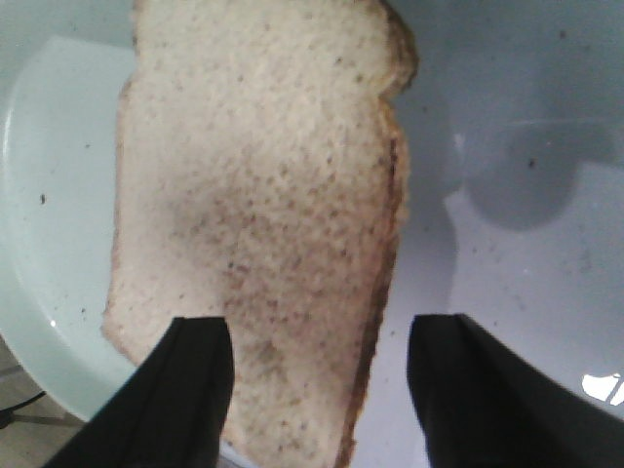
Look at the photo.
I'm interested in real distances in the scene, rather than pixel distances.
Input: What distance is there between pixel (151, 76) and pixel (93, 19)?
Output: 6.9 centimetres or so.
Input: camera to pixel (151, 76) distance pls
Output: 15.3 centimetres.
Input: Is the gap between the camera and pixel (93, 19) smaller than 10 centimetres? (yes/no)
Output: no
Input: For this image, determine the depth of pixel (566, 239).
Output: Approximately 13.6 centimetres.
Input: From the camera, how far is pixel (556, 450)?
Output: Its depth is about 6.7 centimetres.
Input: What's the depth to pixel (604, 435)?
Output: Roughly 6.9 centimetres from the viewpoint.
